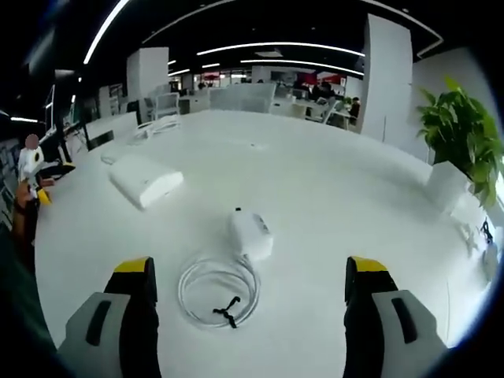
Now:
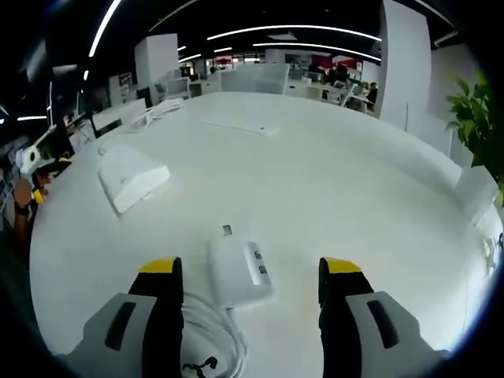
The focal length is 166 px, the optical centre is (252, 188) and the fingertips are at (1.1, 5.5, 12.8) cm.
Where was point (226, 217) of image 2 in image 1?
[236, 204]
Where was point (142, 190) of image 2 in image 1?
[162, 190]
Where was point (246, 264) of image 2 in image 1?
[255, 225]
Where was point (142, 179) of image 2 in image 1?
[162, 181]
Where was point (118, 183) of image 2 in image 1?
[141, 184]
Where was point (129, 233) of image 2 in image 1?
[155, 222]
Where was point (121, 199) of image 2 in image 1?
[146, 196]
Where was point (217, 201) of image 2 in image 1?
[226, 196]
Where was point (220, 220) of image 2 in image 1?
[232, 206]
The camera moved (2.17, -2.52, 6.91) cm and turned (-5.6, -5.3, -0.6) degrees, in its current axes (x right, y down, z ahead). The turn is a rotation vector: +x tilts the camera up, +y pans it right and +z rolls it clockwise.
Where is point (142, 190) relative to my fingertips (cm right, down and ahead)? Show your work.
In image 1: (162, 190)
Lens distortion: too large to triangulate
Estimated depth ≈ 18.2 cm
Right of the camera ≈ -14.3 cm
Down from the camera ≈ 0.3 cm
Offset = (right, down, depth) − fingertips = (-14.3, 0.3, 18.2) − (1.1, 5.5, 12.8) = (-15.4, -5.2, 5.4) cm
Between the fingers? no
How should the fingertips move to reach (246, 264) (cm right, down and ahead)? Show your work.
In image 1: (255, 225)
Lens distortion: too large to triangulate
Estimated depth ≈ 9.1 cm
Right of the camera ≈ -0.3 cm
Down from the camera ≈ 4.6 cm
Offset = (right, down, depth) − fingertips = (-0.3, 4.6, 9.1) − (1.1, 5.5, 12.8) = (-1.4, -0.9, -3.7) cm
Between the fingers? maybe
